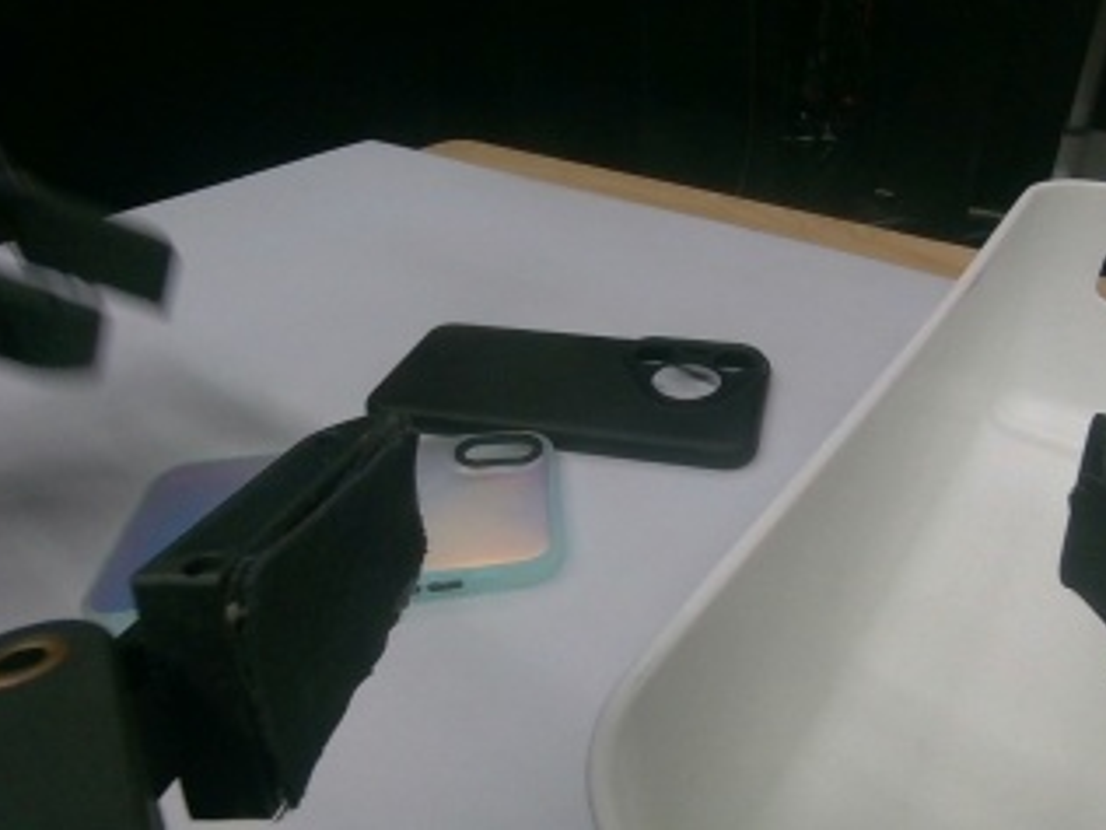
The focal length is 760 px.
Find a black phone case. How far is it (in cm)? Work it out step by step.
Position in the image: (579, 393)
Edges: (393, 369), (765, 411)
Apparent span = √((765 - 393)² + (411 - 369)²) = 374 px
True span ≈ 16.4 cm
Depth = focal length · true span / apparent span = 760 · 16.4 / 374 = 33.3 cm
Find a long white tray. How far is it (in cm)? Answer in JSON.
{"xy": [974, 516], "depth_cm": 26.3}
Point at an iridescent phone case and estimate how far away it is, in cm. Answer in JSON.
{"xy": [484, 499], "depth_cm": 27.0}
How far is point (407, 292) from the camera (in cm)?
42.3
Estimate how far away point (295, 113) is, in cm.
122.2
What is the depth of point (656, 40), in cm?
146.6
